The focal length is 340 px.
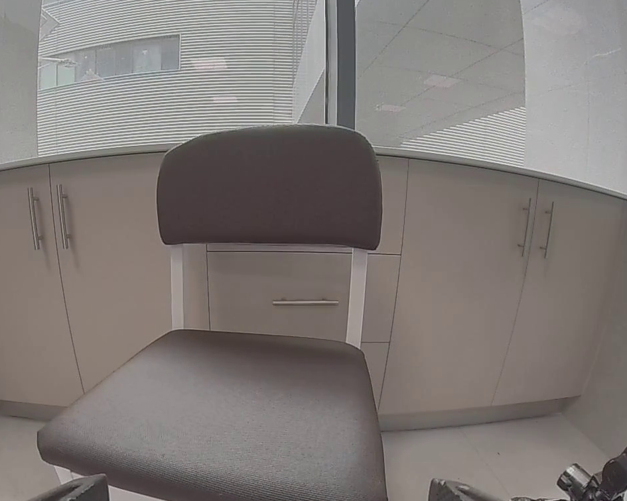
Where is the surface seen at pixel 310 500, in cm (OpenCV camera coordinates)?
(0.3, 20.5, 23.8)

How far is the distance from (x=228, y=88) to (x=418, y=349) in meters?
1.073

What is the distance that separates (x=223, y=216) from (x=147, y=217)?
249 mm

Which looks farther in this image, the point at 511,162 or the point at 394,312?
the point at 511,162

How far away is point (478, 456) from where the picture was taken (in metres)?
0.867

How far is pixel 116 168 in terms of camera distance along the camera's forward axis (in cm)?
67.7

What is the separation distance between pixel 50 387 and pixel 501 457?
53.06 inches

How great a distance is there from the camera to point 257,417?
0.342 metres

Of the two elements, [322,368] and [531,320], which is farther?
[531,320]

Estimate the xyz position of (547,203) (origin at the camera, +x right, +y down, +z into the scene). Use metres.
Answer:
(0.626, -0.145, 0.852)

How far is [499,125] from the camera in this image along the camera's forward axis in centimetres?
135.0

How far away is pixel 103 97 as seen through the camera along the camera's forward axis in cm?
112.3

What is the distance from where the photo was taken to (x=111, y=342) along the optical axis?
743mm

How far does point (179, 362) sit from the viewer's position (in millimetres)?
462

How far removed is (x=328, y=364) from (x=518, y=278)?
0.668 meters

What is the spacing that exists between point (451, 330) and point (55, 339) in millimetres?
1046

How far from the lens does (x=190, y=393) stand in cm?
37.5

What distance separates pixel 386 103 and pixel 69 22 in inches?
49.96

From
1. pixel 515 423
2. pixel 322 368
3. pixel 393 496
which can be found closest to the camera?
pixel 322 368

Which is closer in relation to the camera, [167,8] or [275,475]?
[275,475]

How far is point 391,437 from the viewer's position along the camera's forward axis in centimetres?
95.7

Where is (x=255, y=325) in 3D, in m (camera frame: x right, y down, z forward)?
(-0.137, 0.175, 0.794)

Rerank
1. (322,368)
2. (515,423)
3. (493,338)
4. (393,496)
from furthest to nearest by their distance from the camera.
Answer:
1. (515,423)
2. (493,338)
3. (393,496)
4. (322,368)
